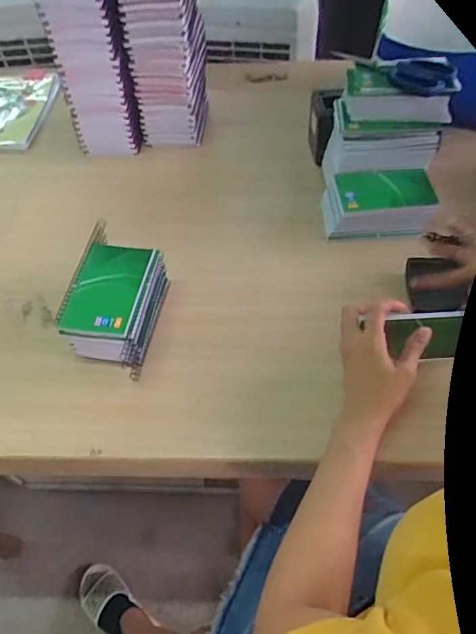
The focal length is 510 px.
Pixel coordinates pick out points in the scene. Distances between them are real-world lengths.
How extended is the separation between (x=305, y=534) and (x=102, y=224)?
482mm

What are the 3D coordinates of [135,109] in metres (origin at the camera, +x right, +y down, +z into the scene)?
(-0.179, -0.363, 0.885)

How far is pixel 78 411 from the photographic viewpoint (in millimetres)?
607

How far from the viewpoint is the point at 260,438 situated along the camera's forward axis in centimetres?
57.7

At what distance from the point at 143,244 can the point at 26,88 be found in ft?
1.86

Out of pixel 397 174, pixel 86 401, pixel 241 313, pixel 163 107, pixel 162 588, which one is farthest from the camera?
pixel 162 588

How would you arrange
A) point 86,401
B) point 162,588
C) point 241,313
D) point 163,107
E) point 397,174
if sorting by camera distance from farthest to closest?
1. point 162,588
2. point 163,107
3. point 397,174
4. point 241,313
5. point 86,401

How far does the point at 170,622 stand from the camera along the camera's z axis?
1.34 m

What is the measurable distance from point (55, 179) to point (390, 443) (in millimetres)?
715

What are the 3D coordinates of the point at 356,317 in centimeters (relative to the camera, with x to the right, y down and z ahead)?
(13.6, 0.0, 57.9)

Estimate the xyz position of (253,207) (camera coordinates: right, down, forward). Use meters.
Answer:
(0.025, -0.183, 0.846)

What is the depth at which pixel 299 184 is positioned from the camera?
0.87 m

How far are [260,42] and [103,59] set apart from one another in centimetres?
48.7

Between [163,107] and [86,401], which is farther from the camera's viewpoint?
[163,107]

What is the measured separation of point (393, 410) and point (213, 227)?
427mm

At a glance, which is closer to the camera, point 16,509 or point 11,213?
point 11,213

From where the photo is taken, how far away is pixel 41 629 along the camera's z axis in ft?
4.42

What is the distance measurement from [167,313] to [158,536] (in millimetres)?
1033

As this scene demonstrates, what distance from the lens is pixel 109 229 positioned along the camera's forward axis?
30.89 inches

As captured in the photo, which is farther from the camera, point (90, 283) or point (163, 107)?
point (163, 107)

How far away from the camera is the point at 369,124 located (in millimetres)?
753

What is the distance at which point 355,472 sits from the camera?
0.50 m

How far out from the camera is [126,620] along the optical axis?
4.089 ft
